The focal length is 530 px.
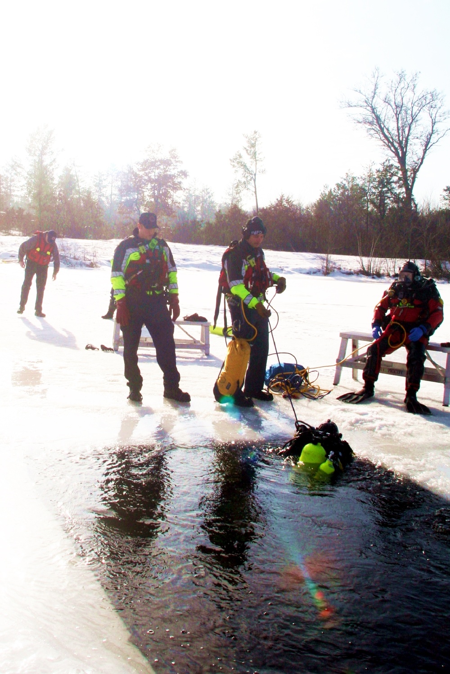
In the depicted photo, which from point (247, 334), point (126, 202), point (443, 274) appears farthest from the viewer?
point (126, 202)

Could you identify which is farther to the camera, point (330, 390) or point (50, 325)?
point (50, 325)

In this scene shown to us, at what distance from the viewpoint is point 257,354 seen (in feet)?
17.6

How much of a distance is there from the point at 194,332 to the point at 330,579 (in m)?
8.02

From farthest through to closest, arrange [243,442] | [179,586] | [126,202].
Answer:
[126,202]
[243,442]
[179,586]

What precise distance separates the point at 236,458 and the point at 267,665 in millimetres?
1969

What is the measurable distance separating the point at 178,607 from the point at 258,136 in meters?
39.8

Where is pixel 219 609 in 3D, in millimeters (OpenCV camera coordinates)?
(-23, 1110, 2148)

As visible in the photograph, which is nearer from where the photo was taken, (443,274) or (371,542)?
(371,542)

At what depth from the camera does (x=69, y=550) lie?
2.51 meters

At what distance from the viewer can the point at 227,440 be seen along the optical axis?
4211 mm

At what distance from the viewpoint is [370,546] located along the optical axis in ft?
8.82

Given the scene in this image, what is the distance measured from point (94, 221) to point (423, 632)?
37122 millimetres

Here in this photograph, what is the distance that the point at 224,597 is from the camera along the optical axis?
7.29 feet

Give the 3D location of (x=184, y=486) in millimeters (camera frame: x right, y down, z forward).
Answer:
(-252, 941, 3305)

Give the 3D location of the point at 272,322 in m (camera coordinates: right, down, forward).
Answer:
(0.92, -0.28, 10.23)

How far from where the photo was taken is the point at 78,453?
3.72 metres

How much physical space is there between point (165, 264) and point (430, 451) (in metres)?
2.93

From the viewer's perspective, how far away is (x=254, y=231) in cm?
512

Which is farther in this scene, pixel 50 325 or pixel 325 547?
pixel 50 325

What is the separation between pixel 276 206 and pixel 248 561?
34.5 m

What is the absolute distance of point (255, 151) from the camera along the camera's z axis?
3891 cm

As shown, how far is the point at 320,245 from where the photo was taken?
1270 inches
